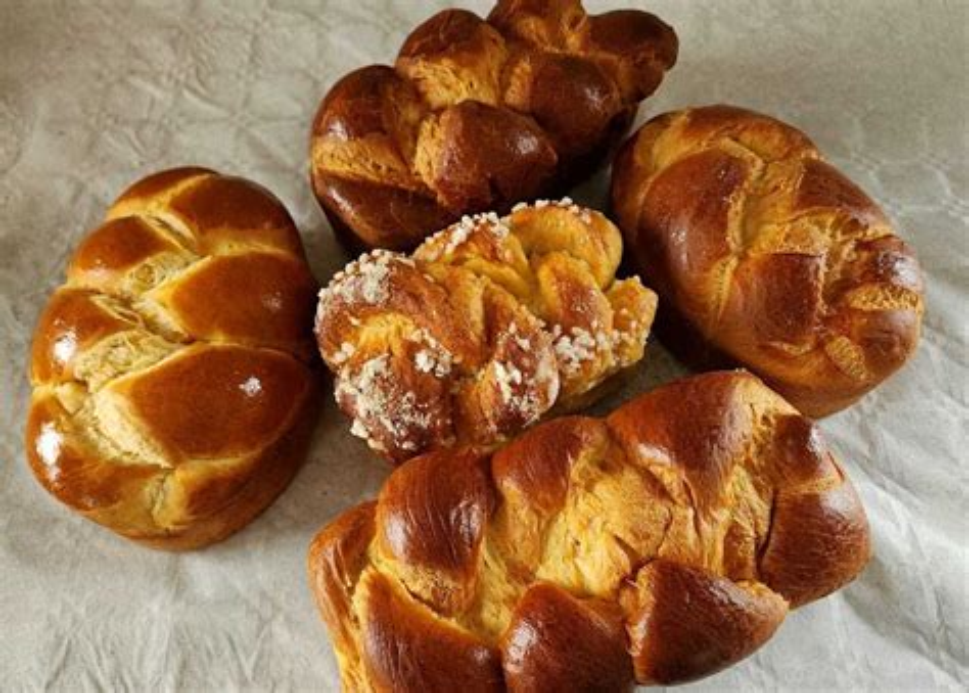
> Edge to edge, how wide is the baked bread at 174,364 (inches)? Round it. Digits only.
6
